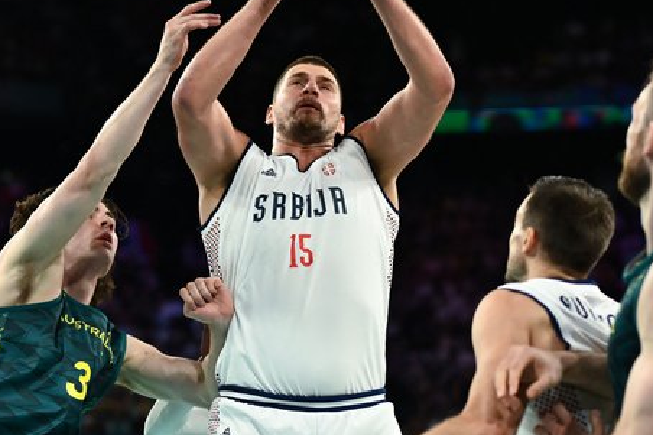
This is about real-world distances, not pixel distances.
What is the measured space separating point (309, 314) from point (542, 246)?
4.62 feet

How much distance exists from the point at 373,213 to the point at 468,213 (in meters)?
15.8

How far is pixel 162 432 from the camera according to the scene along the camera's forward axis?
5957 millimetres

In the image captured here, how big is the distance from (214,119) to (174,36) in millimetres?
519

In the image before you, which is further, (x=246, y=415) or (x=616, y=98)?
(x=616, y=98)

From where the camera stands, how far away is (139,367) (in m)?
5.66

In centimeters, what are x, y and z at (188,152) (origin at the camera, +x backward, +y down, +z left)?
(-554, -29, 61)

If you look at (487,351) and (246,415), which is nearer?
(487,351)

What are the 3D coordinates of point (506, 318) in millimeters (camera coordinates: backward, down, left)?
(-3789, 305, -543)

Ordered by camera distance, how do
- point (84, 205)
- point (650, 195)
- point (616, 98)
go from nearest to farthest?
1. point (650, 195)
2. point (84, 205)
3. point (616, 98)

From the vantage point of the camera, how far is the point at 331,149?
5.74 metres

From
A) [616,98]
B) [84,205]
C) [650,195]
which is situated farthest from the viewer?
[616,98]

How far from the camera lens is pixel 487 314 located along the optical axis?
3.81m

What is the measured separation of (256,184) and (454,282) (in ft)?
46.8

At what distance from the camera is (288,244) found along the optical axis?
5.36 metres

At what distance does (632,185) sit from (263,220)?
2.23m

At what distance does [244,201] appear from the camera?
5.51 metres

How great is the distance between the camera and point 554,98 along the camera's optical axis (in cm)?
2046

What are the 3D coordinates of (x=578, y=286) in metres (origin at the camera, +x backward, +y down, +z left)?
(-4.06, 0.22, -0.82)

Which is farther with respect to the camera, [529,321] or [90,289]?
[90,289]

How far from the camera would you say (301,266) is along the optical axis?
210 inches

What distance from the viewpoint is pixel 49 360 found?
516 cm

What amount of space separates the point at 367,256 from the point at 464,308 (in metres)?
13.5
